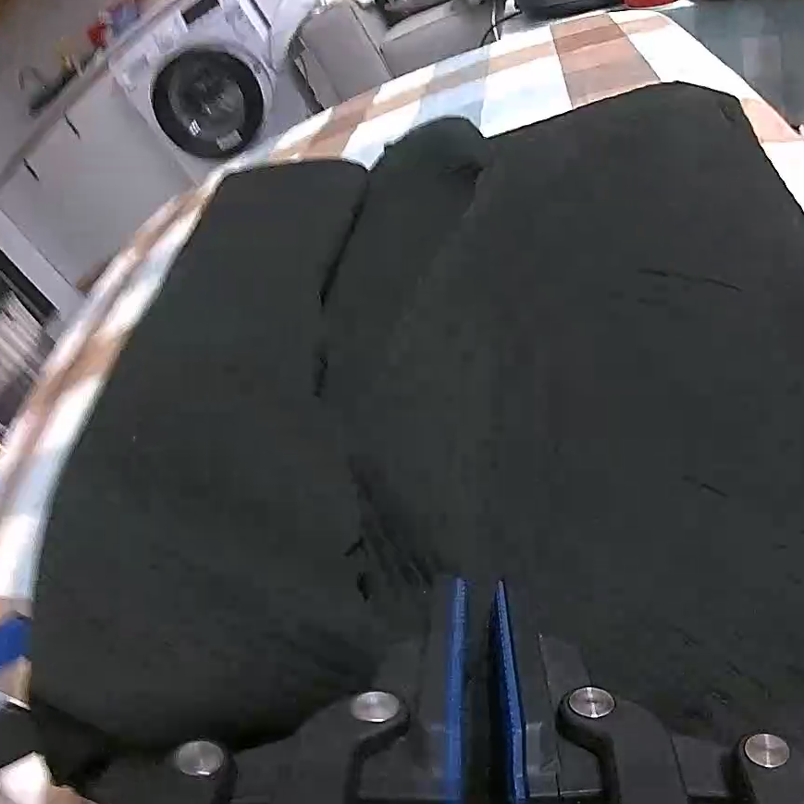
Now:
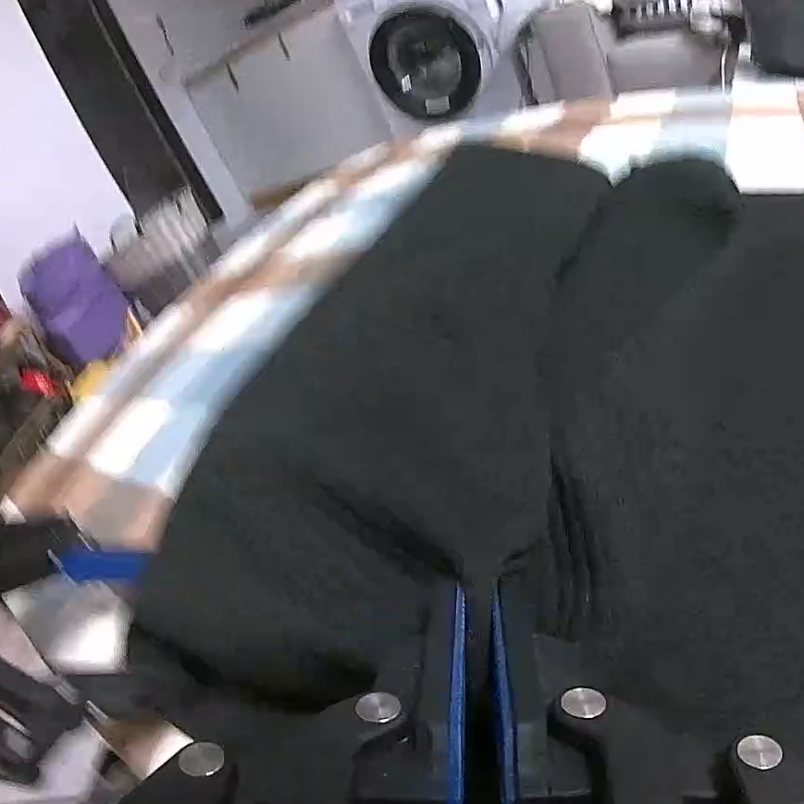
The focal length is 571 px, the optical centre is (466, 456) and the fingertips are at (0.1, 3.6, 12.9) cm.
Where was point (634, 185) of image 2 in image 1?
[388, 164]
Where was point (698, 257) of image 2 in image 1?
[458, 214]
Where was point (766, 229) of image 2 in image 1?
[517, 166]
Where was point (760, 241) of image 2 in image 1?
[513, 179]
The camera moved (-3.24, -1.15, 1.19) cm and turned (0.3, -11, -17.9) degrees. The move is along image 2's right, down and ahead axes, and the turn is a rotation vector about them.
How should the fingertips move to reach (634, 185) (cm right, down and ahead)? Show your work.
Match in image 1: (388, 164)
Lens distortion: too large to triangulate
Estimated depth: about 29.0 cm
Right of the camera: about 9.6 cm
Down from the camera: about -15.5 cm
Offset = (right, down, depth) - fingertips = (9.6, -15.5, 29.0) - (0.1, 3.6, 12.9) = (9.5, -19.1, 16.1) cm
Between the fingers? no
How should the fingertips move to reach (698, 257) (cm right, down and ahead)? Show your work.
Match in image 1: (458, 214)
Lens distortion: too large to triangulate
Estimated depth: about 23.4 cm
Right of the camera: about 10.6 cm
Down from the camera: about -9.1 cm
Offset = (right, down, depth) - fingertips = (10.6, -9.1, 23.4) - (0.1, 3.6, 12.9) = (10.5, -12.7, 10.5) cm
Between the fingers? no
